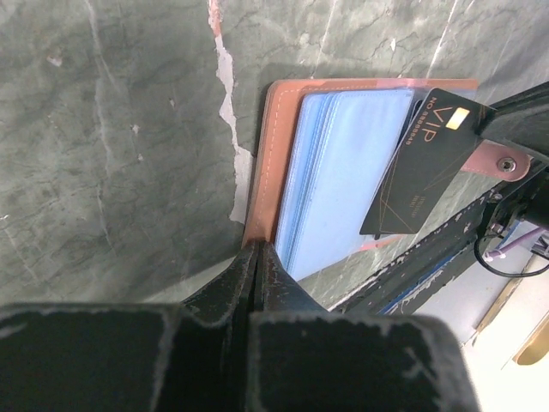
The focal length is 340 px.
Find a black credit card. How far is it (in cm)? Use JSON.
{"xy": [441, 137], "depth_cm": 17.3}
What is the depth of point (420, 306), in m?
0.360
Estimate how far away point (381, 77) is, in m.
0.152
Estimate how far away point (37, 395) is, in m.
0.030
